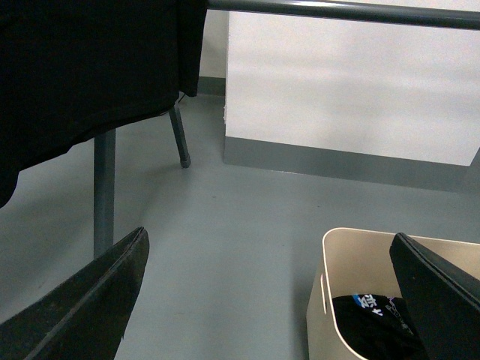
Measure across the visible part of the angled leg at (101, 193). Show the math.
Physical span ≈ 3.4 cm
Opposite edges: (94, 193), (113, 193)
Span in the image = 113 - 94 = 19 px
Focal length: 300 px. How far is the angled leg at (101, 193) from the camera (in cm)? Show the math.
Distance = focal length × physical span / span in the image = 300 × 3.4 / 19 = 53.7 cm
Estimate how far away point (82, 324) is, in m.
0.066
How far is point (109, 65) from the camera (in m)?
0.385
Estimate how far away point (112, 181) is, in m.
0.566
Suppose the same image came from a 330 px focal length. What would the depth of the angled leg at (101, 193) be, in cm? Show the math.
Distance = focal length × physical span / span in the image = 330 × 3.4 / 19 = 59.1 cm
